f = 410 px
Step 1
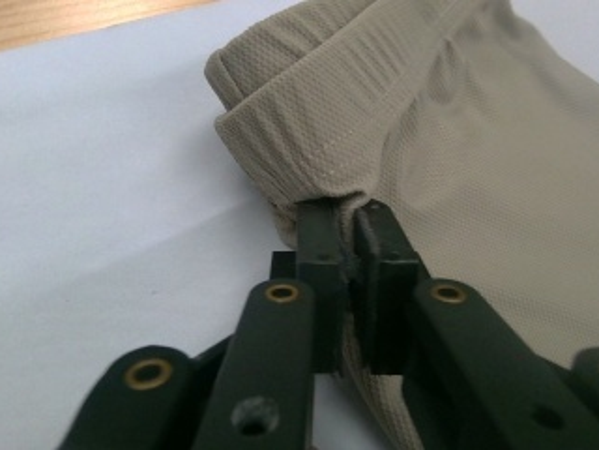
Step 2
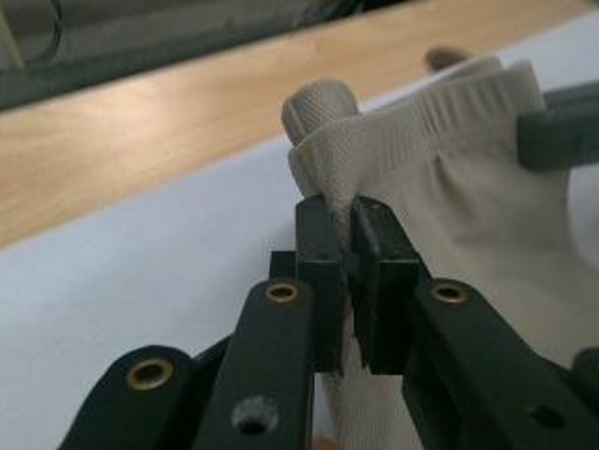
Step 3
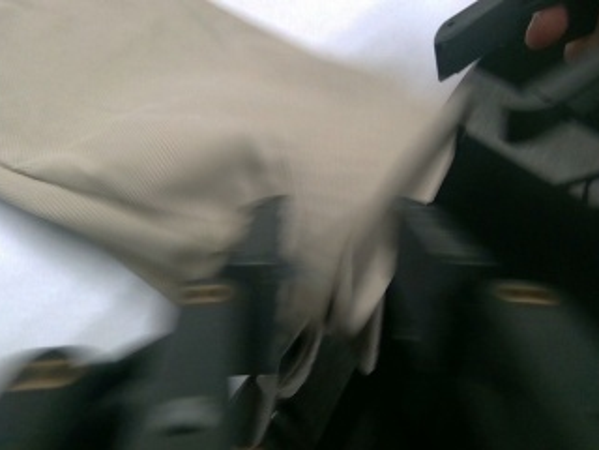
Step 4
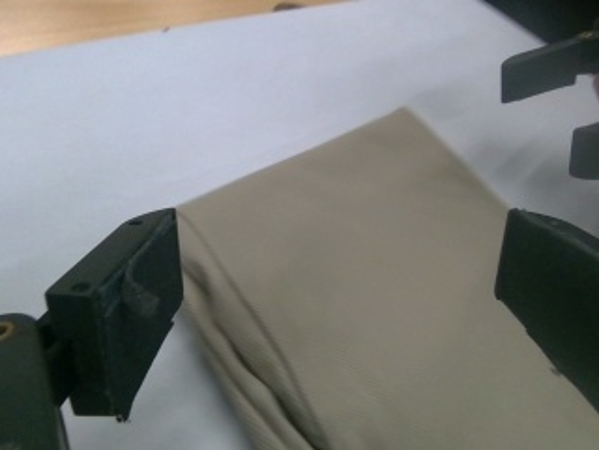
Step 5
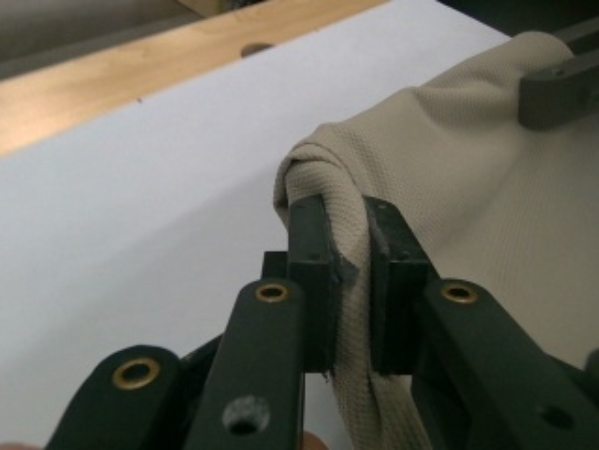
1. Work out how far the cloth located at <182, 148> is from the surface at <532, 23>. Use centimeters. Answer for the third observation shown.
16.2cm
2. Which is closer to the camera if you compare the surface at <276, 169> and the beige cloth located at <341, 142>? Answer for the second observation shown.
the beige cloth located at <341, 142>
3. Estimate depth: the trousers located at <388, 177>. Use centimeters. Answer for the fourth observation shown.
22.5cm
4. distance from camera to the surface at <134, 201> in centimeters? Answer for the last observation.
22.9cm
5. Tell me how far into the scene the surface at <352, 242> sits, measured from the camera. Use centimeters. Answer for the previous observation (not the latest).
18.8cm
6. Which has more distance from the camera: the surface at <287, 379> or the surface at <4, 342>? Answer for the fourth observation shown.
the surface at <287, 379>
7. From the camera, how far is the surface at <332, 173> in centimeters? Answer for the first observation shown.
9.5cm
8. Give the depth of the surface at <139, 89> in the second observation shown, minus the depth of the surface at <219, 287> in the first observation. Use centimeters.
14.8cm
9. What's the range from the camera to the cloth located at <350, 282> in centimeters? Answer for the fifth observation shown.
9.3cm
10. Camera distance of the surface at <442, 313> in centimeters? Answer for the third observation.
8.1cm
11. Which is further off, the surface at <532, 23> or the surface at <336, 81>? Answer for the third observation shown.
the surface at <336, 81>
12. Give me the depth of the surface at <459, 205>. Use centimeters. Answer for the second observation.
16.6cm
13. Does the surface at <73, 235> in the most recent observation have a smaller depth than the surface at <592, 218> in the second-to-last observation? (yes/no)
yes
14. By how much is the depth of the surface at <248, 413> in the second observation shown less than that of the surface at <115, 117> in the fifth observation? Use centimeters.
22.3cm
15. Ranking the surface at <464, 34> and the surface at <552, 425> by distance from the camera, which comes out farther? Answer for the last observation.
the surface at <464, 34>
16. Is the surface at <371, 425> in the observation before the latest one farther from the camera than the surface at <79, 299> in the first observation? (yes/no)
yes
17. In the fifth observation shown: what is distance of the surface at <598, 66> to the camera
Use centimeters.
13.5cm
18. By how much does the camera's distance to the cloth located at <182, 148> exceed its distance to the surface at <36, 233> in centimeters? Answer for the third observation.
2.7cm
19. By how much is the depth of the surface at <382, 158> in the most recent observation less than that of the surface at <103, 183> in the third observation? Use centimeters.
2.1cm
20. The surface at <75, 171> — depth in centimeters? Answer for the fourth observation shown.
16.9cm
